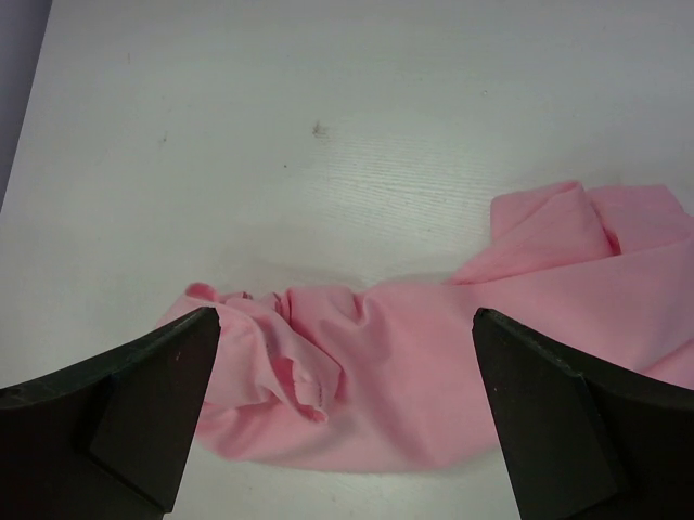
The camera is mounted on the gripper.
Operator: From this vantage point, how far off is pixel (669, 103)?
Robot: 10.5 inches
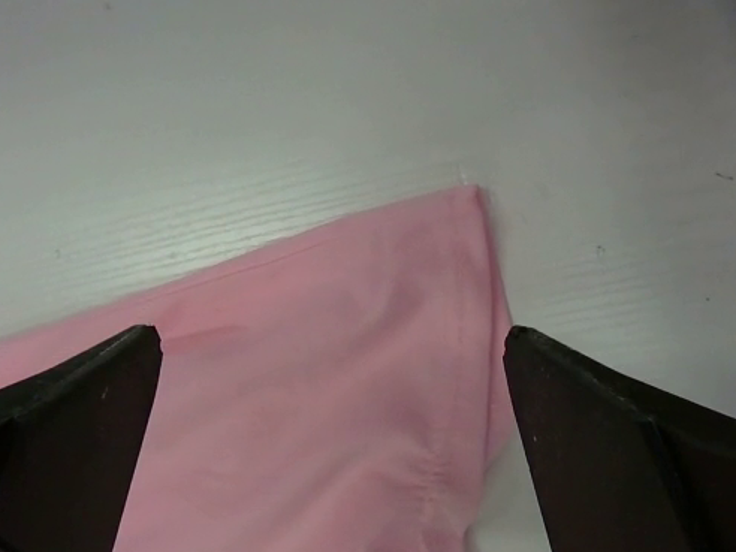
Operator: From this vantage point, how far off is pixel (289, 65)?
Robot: 10.6 inches
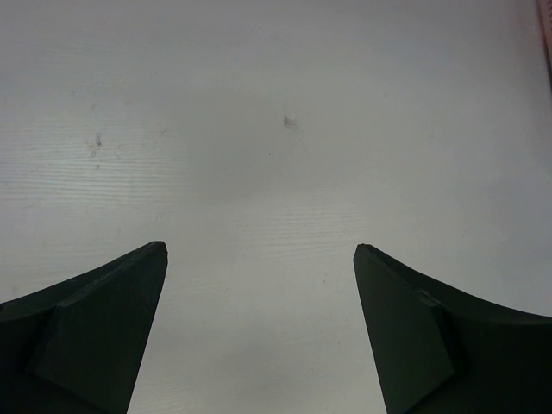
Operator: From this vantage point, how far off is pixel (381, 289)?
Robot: 4.4 inches
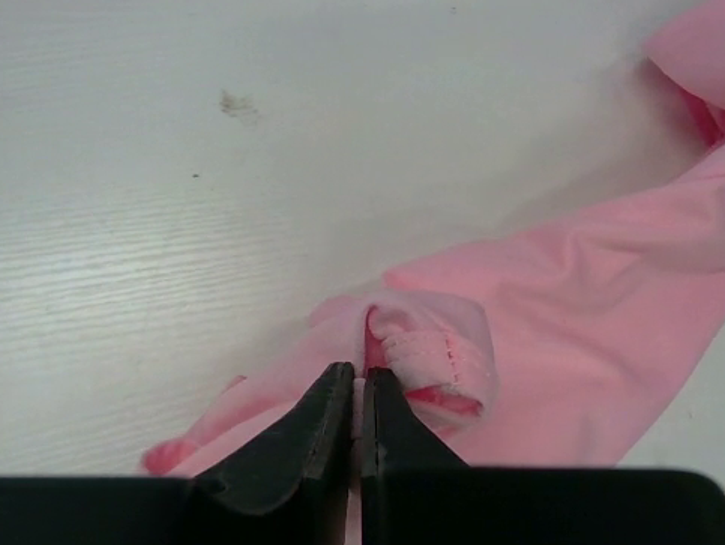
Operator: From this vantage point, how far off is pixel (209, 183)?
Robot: 12.2 inches
